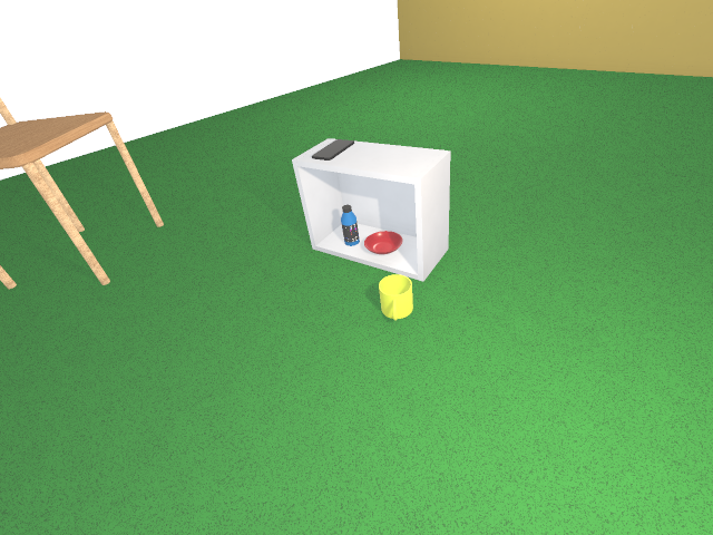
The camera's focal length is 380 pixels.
The range from the camera to the point at (x=314, y=126) is 2.48 m.
Ranking the mug at pixel (x=396, y=302) and the bottle at pixel (x=349, y=226) by depth, the farther comes out as the bottle.
The point at (x=403, y=254) is farther from the camera than the point at (x=382, y=298) by 0.21 m.
The camera is separated from the phone at pixel (x=332, y=149) by 1.14 m.
From the lens, the point at (x=422, y=103) is about 2.60 m away.
